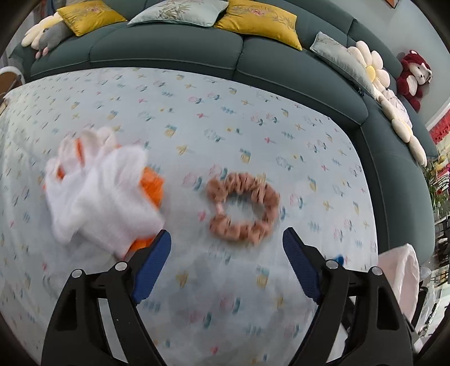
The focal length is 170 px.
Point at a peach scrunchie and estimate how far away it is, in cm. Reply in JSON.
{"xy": [241, 183], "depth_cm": 17.1}
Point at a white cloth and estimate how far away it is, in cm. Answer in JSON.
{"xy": [99, 198], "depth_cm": 9.4}
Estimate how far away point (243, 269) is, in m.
0.148
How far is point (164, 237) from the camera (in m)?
0.101
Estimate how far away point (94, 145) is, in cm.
13.0
